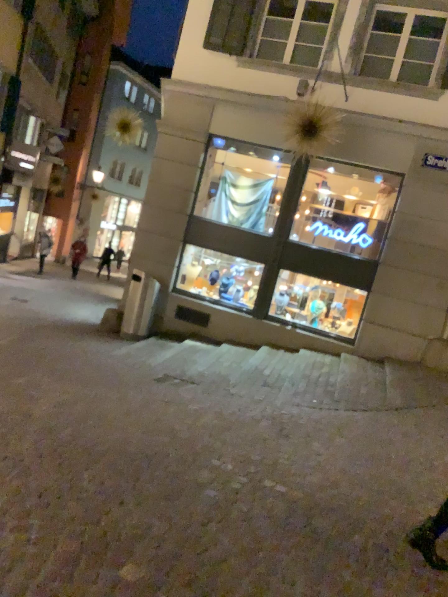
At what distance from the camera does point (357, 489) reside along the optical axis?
3.39 meters

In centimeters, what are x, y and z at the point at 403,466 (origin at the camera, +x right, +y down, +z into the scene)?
(143, 139, 398)

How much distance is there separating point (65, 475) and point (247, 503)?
107 cm

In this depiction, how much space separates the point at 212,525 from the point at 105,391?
243 cm

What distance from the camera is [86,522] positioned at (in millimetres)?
2434

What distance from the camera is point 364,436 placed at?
15.2 ft

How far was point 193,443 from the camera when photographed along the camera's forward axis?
12.5ft

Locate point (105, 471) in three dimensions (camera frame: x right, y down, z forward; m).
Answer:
(-0.72, 1.09, 3.06)

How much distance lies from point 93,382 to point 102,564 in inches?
117

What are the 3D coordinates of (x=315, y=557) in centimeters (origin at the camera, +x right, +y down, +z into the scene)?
(45, 131, 247)

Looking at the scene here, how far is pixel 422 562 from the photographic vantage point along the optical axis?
255 cm

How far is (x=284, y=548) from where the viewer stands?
2.50 metres

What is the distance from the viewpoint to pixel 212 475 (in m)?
3.25

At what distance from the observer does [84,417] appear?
396 centimetres

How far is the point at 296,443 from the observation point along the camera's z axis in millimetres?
4180
